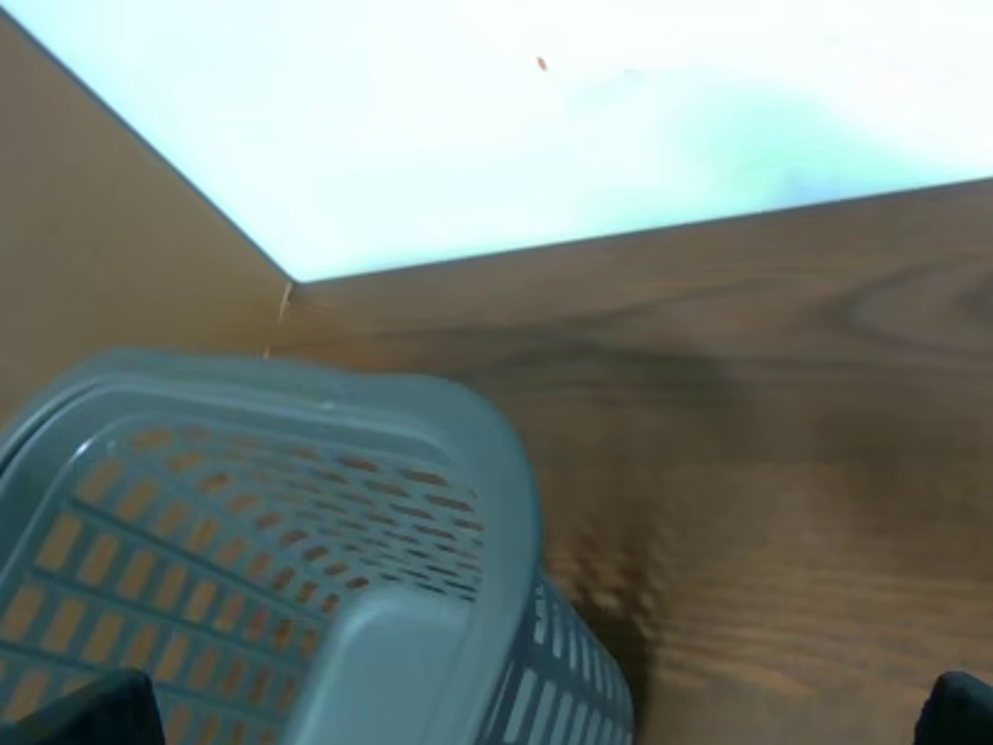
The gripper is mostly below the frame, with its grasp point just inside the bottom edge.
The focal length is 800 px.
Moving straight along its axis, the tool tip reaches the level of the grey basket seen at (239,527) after 32.6cm.
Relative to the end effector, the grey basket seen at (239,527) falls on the left.
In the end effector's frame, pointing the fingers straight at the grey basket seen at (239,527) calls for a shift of 17.2cm to the left and 18.4cm down.
